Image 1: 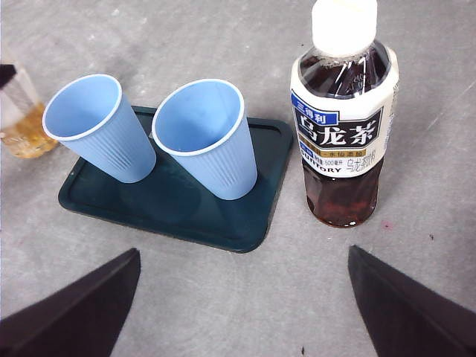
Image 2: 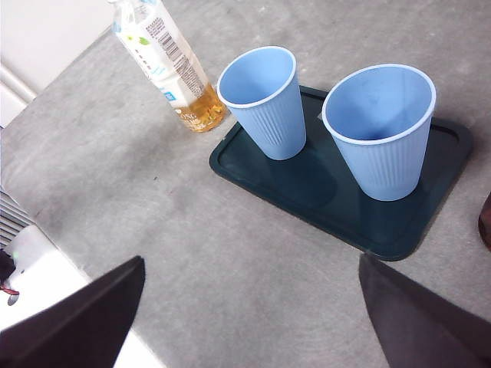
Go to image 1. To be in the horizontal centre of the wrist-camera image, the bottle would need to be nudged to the left.
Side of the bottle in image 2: left.
